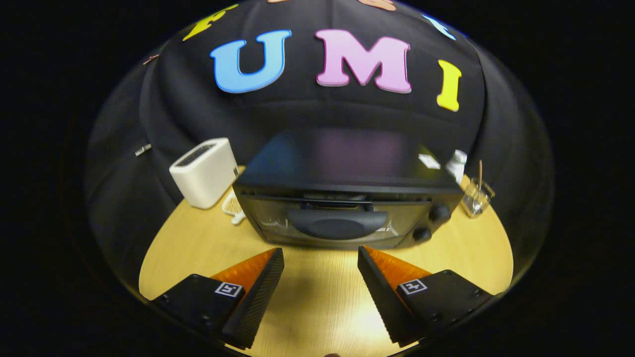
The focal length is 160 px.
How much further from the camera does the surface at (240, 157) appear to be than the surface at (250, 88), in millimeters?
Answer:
Just about 212 millimetres.
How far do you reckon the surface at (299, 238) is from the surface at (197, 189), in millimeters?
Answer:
I get 308 millimetres.
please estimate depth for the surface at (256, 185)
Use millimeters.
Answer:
I'd say 186 millimetres.
